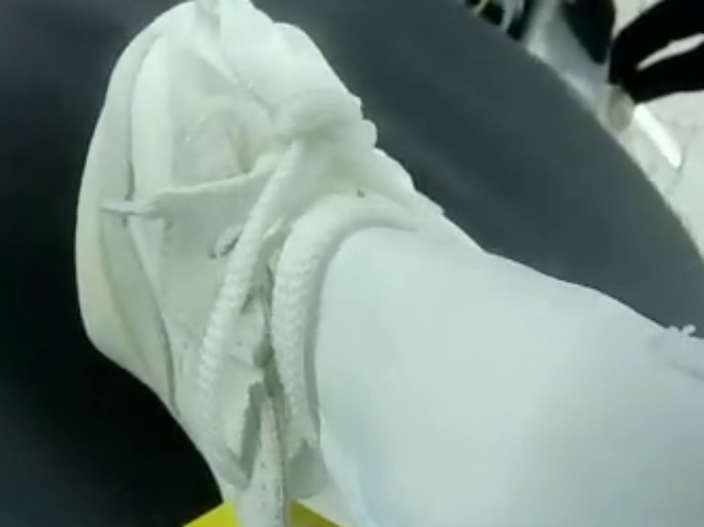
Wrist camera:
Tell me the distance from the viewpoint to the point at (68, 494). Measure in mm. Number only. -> 151
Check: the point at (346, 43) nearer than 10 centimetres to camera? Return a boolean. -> false
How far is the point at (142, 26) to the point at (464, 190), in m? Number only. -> 0.181
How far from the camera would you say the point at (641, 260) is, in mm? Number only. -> 255
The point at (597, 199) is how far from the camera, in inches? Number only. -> 9.7
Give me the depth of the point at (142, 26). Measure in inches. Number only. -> 7.3
